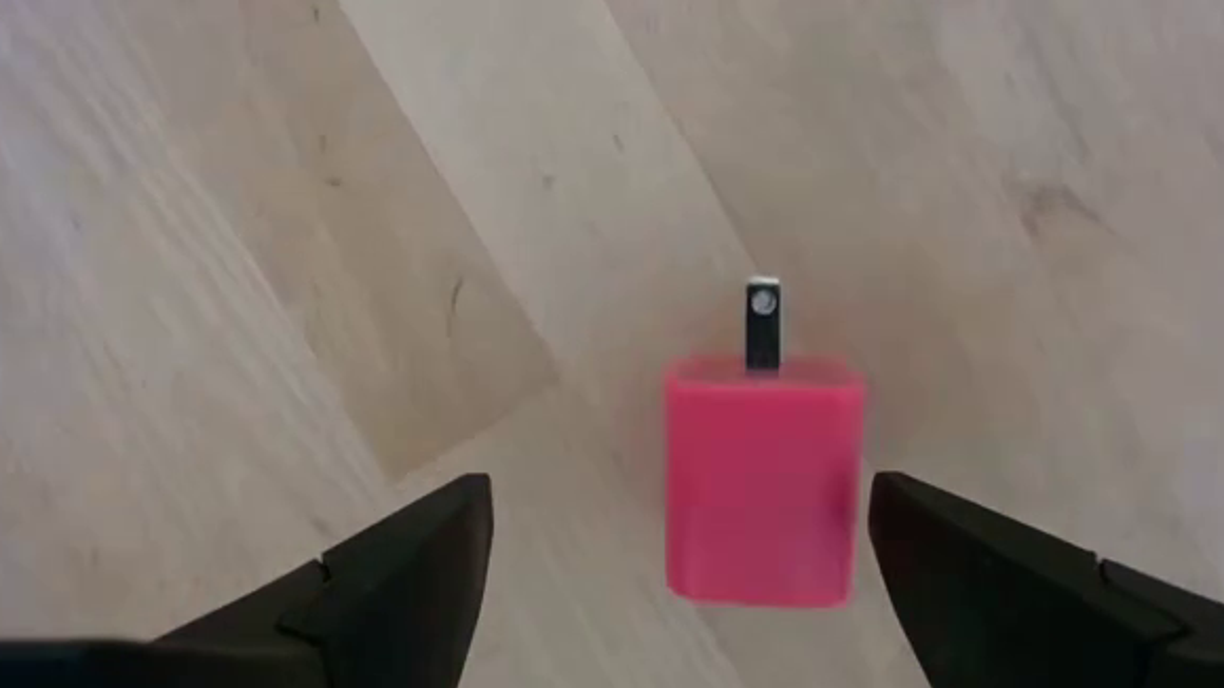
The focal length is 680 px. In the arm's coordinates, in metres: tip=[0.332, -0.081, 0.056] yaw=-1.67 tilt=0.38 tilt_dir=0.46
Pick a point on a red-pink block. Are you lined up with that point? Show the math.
Red-pink block: at (762, 425)
Going straight down, the gripper lands at: (681, 493)
Error right in the image ≈ 0.014 m
Error up in the image ≈ 0.012 m
Image right, in the arm's axes = (cos(yaw), sin(yaw)) = (cos(-1.67), sin(-1.67)) = (-0.099, -0.995)
Image up, in the arm's axes = (-sin(yaw), cos(yaw)) = (0.995, -0.099)
Move = error right · image right + error up · image up = 0.014 · (-0.099, -0.995) + 0.012 · (0.995, -0.099) = (0.011, -0.015) m
New position = tip + move = (0.332, -0.081) + (0.011, -0.015) = (0.343, -0.096) m
Length of the move = √(0.011² + (-0.015)²) = 0.019 m
Lined up (within 0.02 m)? 0.019 < 0.02, so yes
